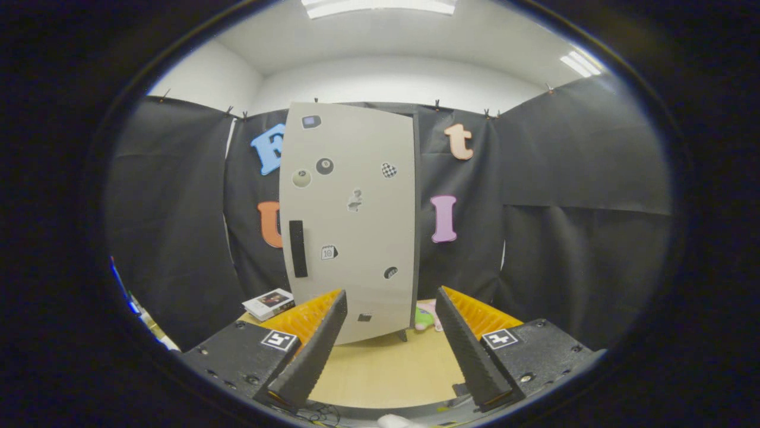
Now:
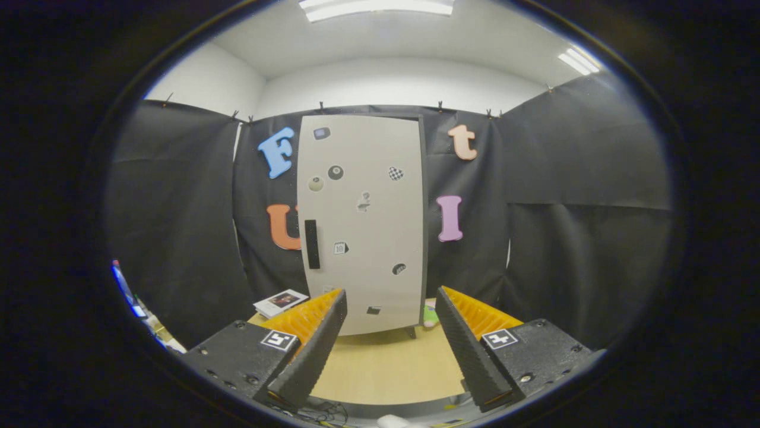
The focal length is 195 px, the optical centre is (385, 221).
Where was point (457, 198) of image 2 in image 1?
[452, 199]
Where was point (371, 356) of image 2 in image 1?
[361, 359]
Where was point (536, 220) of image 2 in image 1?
[532, 222]
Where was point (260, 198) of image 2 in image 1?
[251, 195]
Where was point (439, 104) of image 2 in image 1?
[436, 103]
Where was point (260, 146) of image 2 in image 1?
[253, 142]
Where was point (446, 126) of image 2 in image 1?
[442, 125]
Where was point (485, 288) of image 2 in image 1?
[479, 291]
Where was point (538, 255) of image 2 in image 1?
[533, 258]
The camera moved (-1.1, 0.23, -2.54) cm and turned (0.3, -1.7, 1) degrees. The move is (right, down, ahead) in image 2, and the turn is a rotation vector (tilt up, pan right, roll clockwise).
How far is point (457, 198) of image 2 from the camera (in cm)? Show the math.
Match in image 1: (452, 199)
Lens distortion: small
Without the rotation = (452, 199) rotated by (-0.3, 1.7, -1) degrees = (458, 199)
Parallax in x = 458 - 457 = 1 px, too small to triangulate
Depth ≈ 116.7 cm
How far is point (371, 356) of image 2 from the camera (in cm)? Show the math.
Match in image 1: (361, 359)
Lens distortion: too large to triangulate
Depth ≈ 56.5 cm
